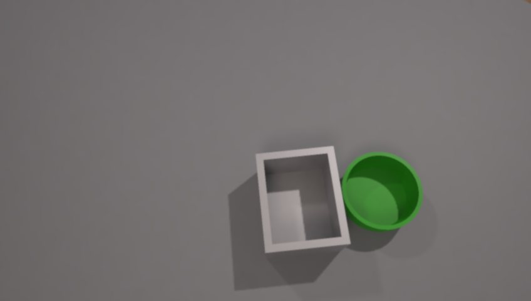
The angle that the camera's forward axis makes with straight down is 21°.
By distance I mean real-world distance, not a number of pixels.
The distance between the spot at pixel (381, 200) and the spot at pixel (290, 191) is 0.08 m.
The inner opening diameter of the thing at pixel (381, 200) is 0.06 m.
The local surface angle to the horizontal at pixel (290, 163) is 90°.
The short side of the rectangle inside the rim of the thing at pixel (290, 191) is 0.05 m.
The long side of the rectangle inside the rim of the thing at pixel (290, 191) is 0.06 m.
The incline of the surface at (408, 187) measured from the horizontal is 82°.
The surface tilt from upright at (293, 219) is 90°.
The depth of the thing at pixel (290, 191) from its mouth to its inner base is 0.04 m.
